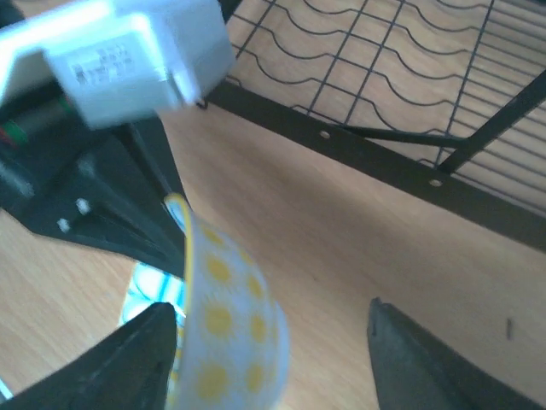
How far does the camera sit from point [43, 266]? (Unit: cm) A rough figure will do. Roughly 29 centimetres
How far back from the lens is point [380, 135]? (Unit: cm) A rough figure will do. Roughly 27 centimetres
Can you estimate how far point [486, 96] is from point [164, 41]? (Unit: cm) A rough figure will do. Roughly 37 centimetres
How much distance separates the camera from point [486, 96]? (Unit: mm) Roughly 346 millimetres
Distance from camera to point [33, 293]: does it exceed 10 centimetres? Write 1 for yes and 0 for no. 1
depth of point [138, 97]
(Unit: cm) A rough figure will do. Roughly 9 centimetres
